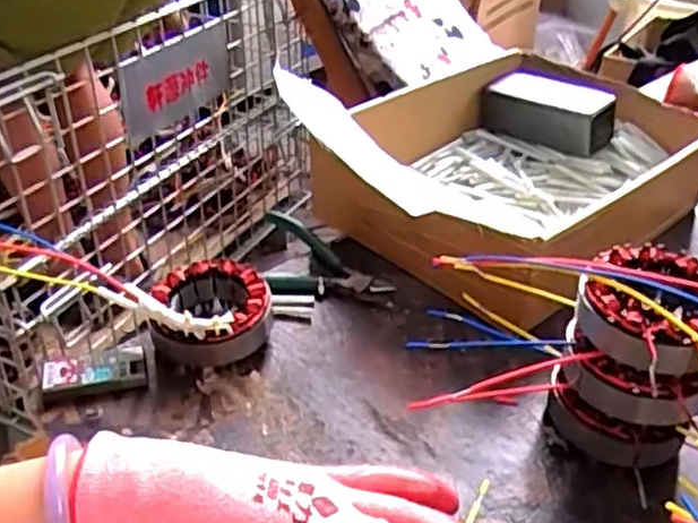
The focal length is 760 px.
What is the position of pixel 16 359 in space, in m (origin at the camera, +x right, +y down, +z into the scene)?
(-0.463, 0.136, 1.069)

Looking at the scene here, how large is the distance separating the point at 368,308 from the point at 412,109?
0.758 feet

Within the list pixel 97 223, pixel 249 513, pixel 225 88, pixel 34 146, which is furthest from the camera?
pixel 225 88

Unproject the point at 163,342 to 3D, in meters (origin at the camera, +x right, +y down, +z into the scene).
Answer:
(-0.128, 0.055, 0.527)

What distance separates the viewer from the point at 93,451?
13.68 inches

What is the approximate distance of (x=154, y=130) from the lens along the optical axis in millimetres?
1174

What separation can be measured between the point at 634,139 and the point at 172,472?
58.7 centimetres

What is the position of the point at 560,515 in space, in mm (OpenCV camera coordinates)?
(125, 150, 451)

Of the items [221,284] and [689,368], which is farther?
[221,284]

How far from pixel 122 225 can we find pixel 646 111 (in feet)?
2.40

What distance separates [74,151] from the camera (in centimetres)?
99.7

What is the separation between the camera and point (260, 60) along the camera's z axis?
1.40m

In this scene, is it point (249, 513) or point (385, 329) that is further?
point (385, 329)

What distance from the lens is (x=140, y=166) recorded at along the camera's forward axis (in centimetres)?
114.9

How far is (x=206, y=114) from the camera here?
126.1 centimetres

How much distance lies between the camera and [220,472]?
0.35m

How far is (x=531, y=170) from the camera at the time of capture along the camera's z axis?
75.5cm

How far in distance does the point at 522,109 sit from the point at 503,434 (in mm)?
378

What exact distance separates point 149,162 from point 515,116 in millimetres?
629

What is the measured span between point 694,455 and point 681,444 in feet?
0.06

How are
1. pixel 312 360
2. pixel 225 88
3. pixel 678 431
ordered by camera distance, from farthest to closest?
pixel 225 88
pixel 312 360
pixel 678 431

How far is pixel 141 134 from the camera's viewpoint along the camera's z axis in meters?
1.16

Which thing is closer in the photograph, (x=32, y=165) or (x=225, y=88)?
(x=32, y=165)
